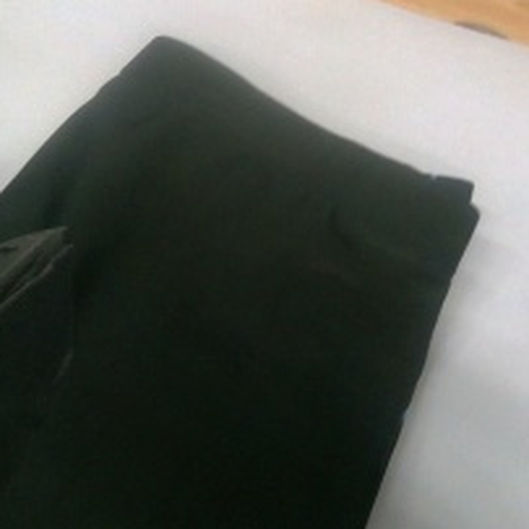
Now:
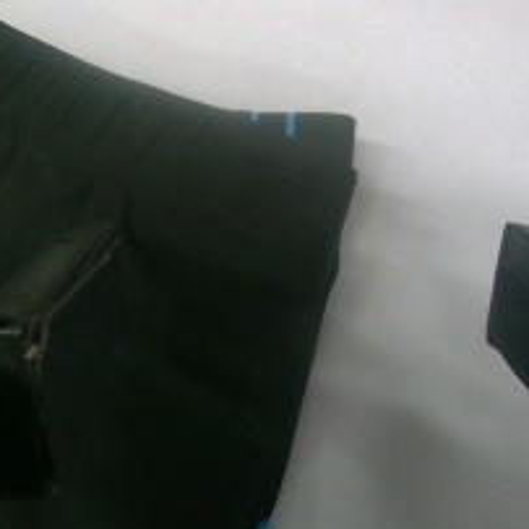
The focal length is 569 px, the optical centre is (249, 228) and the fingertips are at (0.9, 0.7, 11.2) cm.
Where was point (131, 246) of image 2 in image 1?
[332, 235]
